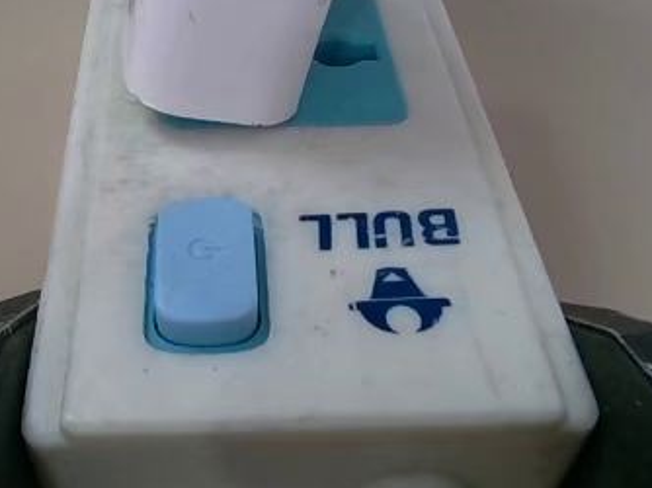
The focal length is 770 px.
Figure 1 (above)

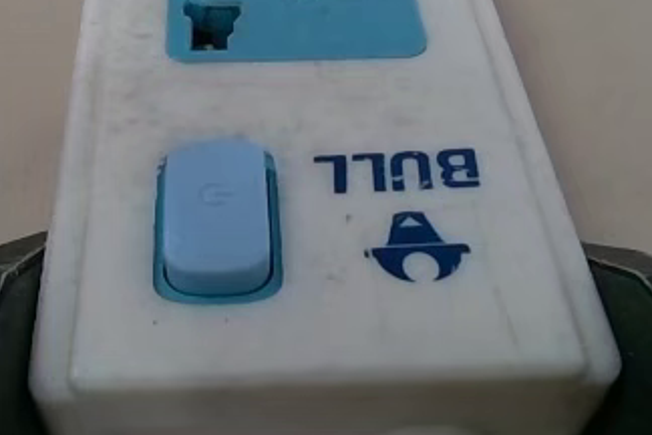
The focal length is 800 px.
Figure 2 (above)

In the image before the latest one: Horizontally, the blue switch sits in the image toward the left.
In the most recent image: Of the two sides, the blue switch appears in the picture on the left.
